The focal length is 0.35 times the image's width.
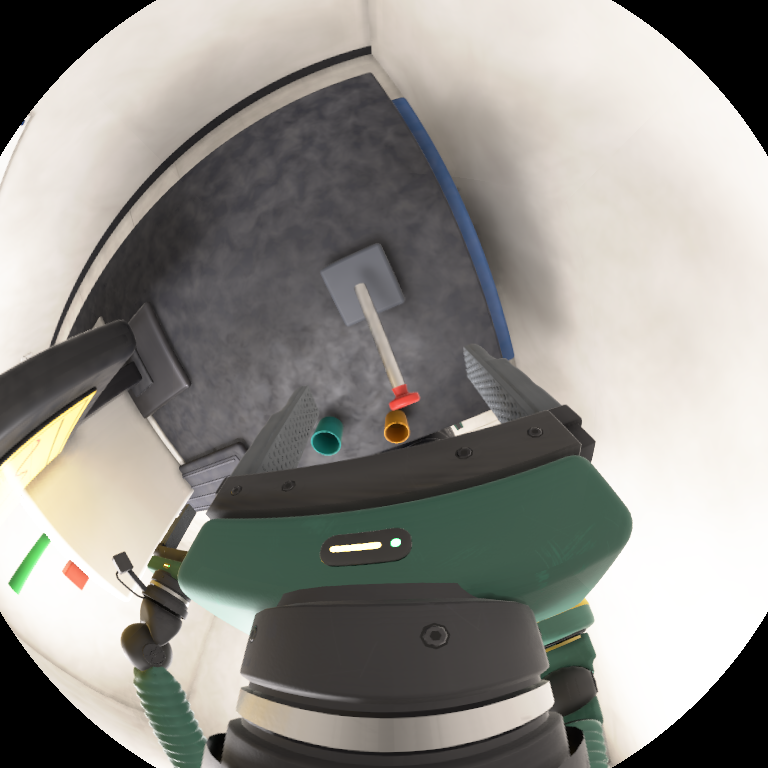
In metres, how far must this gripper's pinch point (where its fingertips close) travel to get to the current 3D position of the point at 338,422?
0.442

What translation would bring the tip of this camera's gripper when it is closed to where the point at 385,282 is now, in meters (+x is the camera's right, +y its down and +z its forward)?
(0.000, -0.176, 0.263)

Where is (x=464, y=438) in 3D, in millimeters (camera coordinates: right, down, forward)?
(22, 15, 72)

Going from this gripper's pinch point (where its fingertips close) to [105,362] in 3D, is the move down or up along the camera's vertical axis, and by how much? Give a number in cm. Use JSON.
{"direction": "up", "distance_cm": 2.6}

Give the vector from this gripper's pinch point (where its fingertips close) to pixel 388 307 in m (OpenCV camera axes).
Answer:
(0.005, -0.135, 0.283)

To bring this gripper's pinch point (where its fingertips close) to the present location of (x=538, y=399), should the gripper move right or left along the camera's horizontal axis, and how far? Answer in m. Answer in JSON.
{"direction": "right", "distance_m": 0.058}

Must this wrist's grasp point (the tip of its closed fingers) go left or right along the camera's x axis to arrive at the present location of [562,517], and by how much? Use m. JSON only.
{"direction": "right", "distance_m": 0.031}

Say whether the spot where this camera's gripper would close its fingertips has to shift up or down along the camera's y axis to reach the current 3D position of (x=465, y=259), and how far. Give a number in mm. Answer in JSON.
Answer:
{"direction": "up", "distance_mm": 243}

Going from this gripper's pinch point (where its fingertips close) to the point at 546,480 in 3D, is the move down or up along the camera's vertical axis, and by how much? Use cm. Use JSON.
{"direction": "down", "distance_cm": 2.3}

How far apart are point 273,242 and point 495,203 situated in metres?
0.861

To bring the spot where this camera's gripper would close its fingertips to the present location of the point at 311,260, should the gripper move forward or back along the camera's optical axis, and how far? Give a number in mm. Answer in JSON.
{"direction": "forward", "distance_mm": 289}

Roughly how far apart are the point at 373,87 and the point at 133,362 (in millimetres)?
893

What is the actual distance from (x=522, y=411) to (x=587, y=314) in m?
0.788

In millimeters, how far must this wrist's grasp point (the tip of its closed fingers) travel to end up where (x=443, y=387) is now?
421

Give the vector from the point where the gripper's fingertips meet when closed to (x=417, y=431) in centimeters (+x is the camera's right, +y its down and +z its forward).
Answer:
(7.7, 11.5, 44.7)

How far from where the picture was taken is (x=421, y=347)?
21.63 inches

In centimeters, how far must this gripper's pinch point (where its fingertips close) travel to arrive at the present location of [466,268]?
40.6

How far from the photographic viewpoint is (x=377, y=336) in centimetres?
38.3

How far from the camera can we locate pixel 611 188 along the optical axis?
11.90 inches

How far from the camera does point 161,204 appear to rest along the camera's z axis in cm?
38.7
